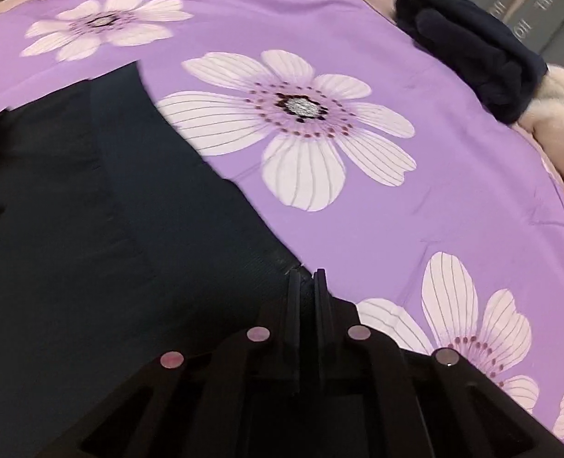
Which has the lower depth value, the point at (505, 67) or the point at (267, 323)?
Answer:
The point at (267, 323).
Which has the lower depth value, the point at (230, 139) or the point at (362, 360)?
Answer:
The point at (362, 360).
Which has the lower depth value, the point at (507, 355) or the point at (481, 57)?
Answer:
The point at (507, 355).
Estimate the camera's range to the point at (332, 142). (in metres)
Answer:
0.251 metres.
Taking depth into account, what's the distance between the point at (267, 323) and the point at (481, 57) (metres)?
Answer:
0.421 metres.
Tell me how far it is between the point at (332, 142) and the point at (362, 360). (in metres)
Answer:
0.214 metres.
